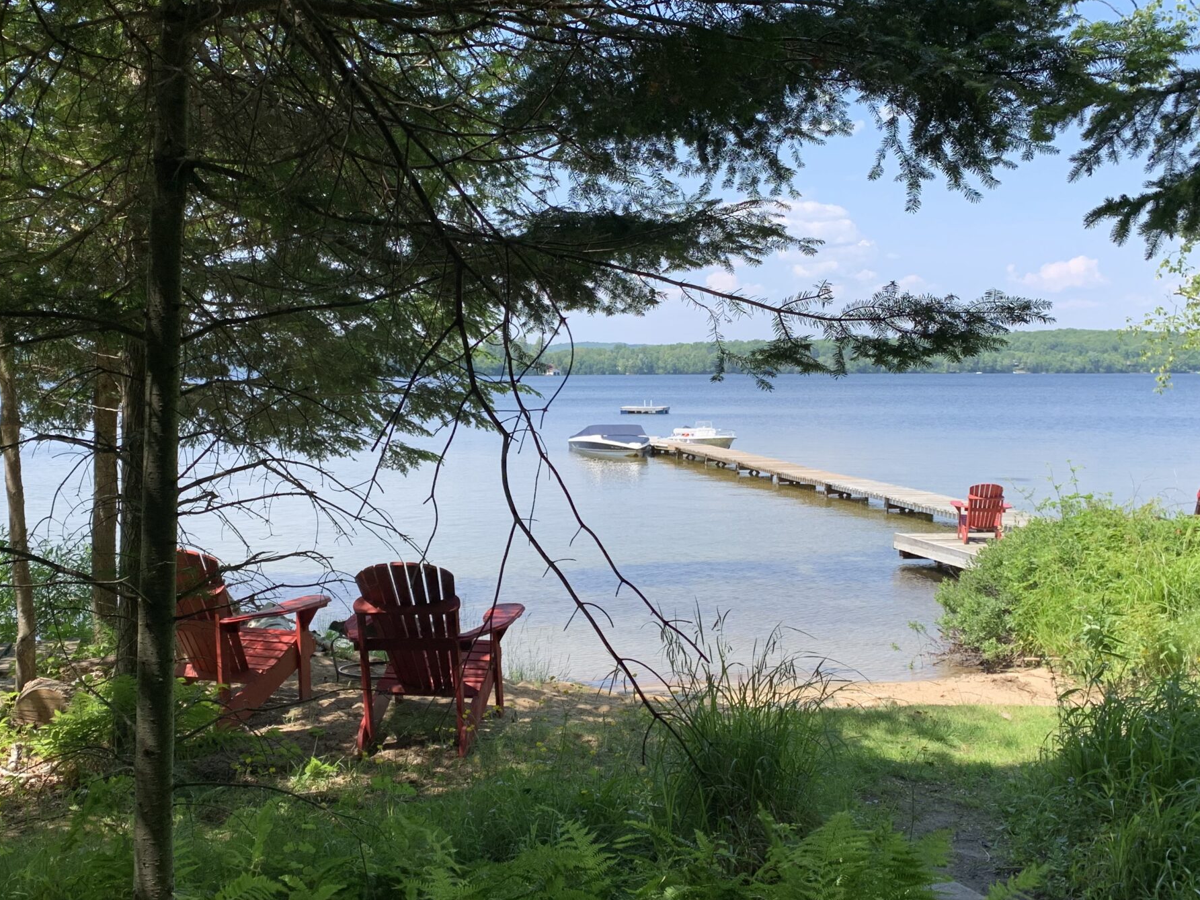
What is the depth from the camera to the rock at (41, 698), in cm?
584.8
